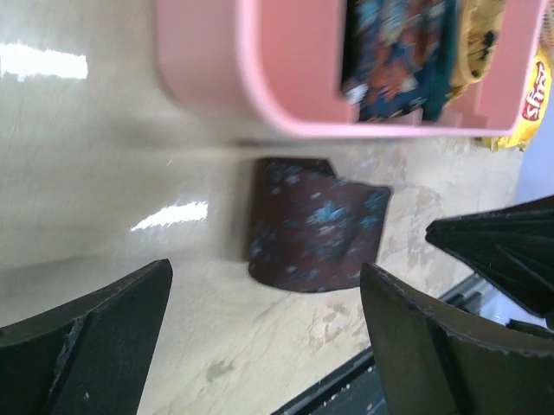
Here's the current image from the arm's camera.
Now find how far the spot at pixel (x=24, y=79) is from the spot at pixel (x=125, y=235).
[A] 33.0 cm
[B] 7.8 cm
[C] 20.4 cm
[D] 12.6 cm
B
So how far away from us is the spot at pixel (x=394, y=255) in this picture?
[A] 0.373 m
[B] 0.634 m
A
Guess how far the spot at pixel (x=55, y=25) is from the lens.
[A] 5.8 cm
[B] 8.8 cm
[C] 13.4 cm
C
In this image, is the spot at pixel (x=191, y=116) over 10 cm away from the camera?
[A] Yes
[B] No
A
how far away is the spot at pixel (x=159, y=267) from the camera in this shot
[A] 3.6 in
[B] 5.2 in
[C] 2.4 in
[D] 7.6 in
B
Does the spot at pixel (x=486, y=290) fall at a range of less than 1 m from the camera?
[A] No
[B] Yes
B
